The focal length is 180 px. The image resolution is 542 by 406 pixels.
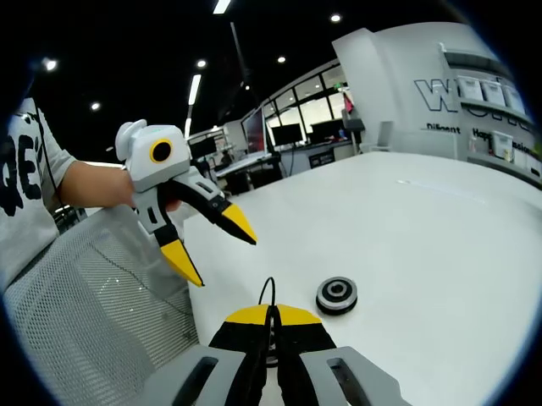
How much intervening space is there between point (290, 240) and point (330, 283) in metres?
0.142

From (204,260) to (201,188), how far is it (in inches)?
6.55

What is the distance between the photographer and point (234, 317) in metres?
0.079

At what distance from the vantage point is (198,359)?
4.3cm

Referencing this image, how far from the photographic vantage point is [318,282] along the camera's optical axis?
20.3 centimetres

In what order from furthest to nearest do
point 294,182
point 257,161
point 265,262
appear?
1. point 257,161
2. point 294,182
3. point 265,262

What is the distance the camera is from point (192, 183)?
19.9 centimetres

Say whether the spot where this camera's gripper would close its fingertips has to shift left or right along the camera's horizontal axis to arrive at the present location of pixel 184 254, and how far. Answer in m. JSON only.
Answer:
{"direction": "left", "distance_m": 0.084}

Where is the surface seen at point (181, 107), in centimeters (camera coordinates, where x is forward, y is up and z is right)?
(322.1, 250.1, -210.7)

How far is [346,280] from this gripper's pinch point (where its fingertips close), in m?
0.084

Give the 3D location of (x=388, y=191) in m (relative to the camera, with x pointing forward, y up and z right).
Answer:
(0.391, 0.062, 0.299)

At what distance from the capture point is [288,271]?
9.28 inches

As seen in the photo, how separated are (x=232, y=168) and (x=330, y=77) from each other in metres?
3.523

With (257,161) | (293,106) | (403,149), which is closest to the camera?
(257,161)

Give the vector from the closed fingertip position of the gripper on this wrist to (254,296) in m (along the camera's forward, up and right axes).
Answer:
(0.080, -0.039, -0.026)

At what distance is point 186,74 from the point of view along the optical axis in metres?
2.083

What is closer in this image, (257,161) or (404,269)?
(404,269)

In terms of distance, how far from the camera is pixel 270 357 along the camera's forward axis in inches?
4.37

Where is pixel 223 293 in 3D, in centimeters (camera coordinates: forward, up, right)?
(22.2, -10.6, -6.7)

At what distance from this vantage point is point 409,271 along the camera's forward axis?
0.165m

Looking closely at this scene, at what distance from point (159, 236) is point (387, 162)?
87.3cm

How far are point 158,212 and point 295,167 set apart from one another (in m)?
2.177

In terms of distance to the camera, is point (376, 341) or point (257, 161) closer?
point (376, 341)

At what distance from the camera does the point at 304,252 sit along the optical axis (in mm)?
266

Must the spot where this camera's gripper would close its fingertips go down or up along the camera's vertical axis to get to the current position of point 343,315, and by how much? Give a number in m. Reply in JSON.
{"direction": "down", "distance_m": 0.038}

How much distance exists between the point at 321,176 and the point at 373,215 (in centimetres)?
39.1

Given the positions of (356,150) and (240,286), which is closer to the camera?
(240,286)
